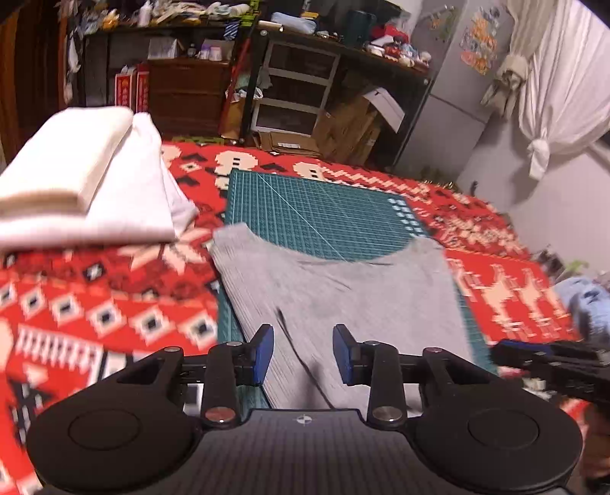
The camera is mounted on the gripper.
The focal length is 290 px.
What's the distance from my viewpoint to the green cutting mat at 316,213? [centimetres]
37.3 centimetres.
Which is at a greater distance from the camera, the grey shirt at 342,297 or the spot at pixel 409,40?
The spot at pixel 409,40.
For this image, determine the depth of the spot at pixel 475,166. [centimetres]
162.3 centimetres.
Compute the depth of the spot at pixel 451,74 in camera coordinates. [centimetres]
117.8 centimetres.
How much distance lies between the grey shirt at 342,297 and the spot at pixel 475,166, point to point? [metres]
1.914 metres.
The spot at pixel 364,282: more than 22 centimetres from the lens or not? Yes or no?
Yes.
